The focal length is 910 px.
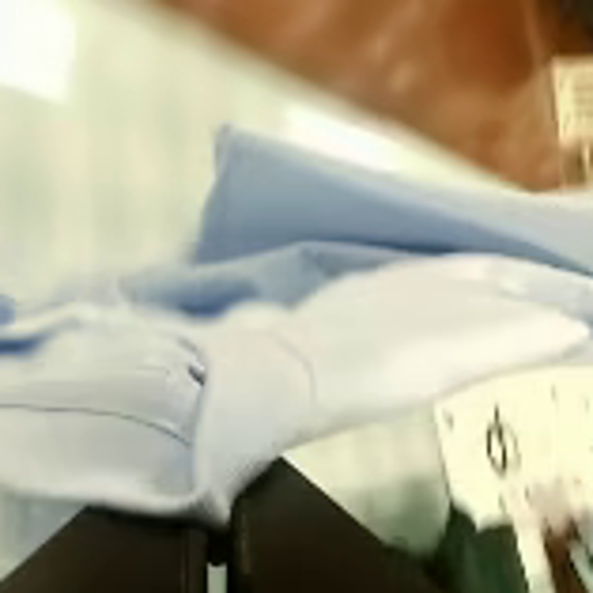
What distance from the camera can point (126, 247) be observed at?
0.645m

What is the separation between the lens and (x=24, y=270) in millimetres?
564

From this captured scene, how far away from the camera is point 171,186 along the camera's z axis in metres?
0.700

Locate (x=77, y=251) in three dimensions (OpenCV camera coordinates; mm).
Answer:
(-149, -31, 611)

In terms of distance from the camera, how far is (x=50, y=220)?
597mm

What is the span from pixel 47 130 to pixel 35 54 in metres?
0.060

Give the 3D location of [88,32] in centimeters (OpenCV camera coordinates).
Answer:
(-15.3, -19.6, 66.6)

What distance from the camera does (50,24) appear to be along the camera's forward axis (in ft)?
2.082

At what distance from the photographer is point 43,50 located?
0.623m

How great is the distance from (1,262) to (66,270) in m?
0.052

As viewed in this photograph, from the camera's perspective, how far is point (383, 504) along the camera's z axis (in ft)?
2.741

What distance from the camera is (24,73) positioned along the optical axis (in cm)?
60.2

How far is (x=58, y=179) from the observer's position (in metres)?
0.609

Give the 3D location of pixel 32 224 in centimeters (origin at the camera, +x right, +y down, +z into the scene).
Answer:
(-17.3, -4.7, 58.4)
